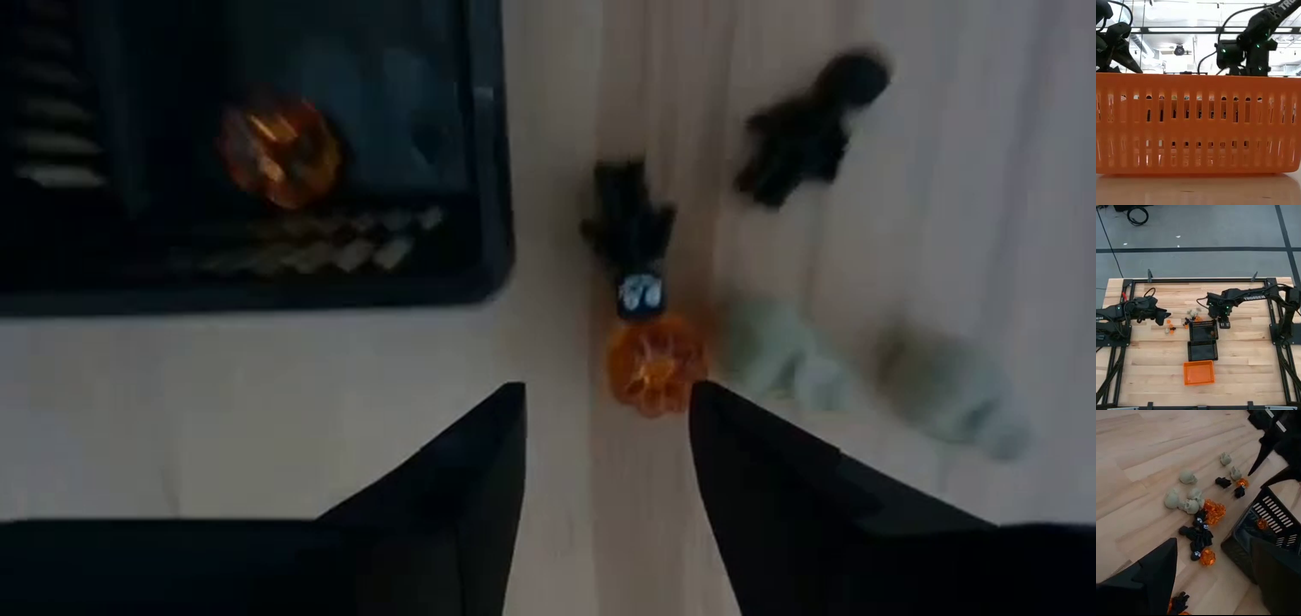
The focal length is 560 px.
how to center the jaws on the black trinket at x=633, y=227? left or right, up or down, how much right 0.6 cm and up 3.1 cm
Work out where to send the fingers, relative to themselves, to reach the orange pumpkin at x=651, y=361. right 1.2 cm, up 0.0 cm and forward 1.9 cm
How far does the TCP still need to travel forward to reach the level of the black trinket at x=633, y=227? 2.1 cm
